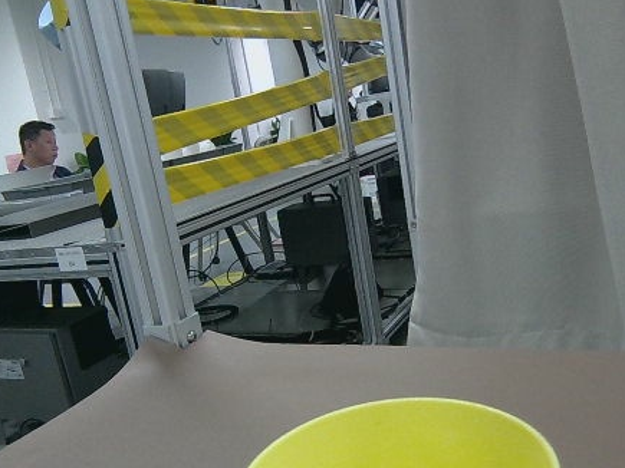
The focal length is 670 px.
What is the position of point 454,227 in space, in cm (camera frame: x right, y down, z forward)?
(21.7, -1.0, 101.1)

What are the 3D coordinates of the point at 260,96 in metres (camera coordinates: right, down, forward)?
(-0.148, -0.393, 1.940)

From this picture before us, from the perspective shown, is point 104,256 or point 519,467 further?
point 104,256

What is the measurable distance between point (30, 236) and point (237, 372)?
1.36m

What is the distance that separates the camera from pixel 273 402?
413 mm

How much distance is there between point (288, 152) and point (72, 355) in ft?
2.88

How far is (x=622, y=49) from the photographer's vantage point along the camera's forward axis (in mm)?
810

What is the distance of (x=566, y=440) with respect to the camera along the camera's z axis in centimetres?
31.5

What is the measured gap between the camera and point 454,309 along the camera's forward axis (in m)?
1.03

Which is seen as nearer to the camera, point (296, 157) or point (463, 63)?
point (463, 63)

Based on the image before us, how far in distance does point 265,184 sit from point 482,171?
0.99 metres

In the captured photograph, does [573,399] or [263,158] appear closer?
[573,399]

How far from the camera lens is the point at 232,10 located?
6.031 feet

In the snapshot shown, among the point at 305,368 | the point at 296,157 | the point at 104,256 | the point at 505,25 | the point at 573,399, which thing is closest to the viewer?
the point at 573,399

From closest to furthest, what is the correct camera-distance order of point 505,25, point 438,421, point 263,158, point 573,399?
1. point 438,421
2. point 573,399
3. point 505,25
4. point 263,158

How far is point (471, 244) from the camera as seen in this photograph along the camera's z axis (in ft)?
3.33

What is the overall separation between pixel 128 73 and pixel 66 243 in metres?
1.06

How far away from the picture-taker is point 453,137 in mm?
992

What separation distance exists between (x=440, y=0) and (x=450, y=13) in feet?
0.07

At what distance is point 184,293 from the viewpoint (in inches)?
20.68

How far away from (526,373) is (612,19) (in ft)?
1.93

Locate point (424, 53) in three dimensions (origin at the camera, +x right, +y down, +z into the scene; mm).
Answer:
(162, -260, 970)

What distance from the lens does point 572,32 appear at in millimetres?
820
